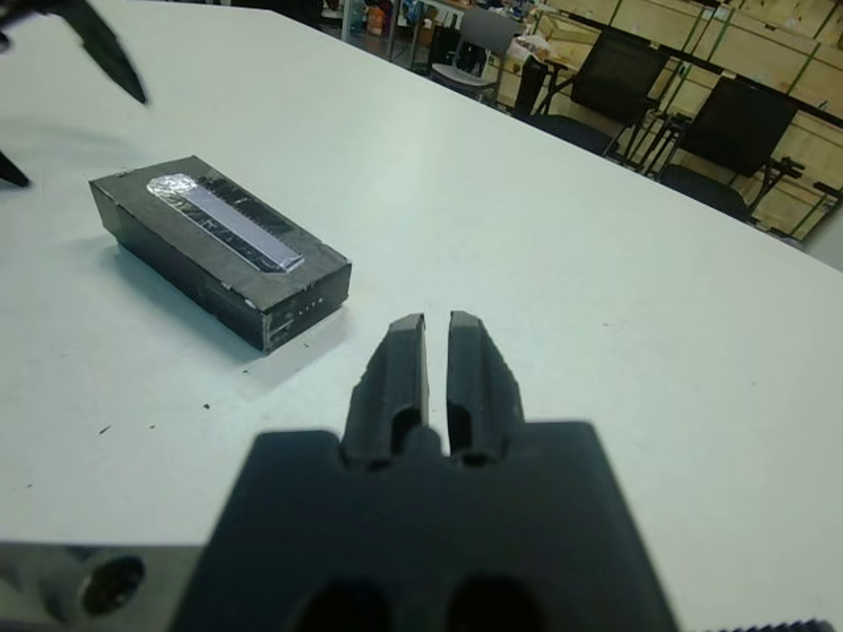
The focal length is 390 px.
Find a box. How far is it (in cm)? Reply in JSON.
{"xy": [220, 244], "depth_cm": 17.9}
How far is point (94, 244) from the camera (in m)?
0.19
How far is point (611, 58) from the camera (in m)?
2.23
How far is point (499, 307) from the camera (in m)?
0.24
